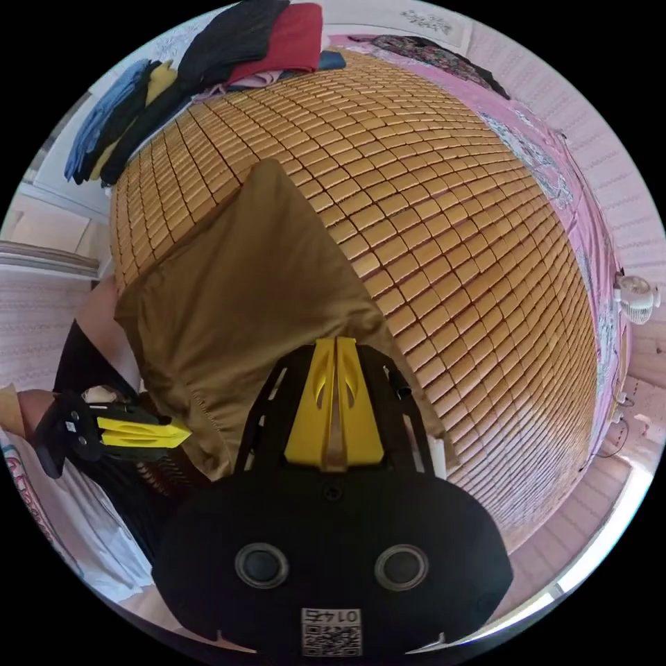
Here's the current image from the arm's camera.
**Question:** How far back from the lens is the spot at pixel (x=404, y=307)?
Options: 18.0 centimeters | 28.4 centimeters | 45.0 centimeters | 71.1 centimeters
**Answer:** 18.0 centimeters

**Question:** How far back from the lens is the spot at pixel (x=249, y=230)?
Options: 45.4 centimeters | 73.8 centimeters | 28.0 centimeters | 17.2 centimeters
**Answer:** 17.2 centimeters

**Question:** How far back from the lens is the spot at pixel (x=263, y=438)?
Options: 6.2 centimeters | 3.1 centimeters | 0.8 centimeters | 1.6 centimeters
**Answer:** 6.2 centimeters

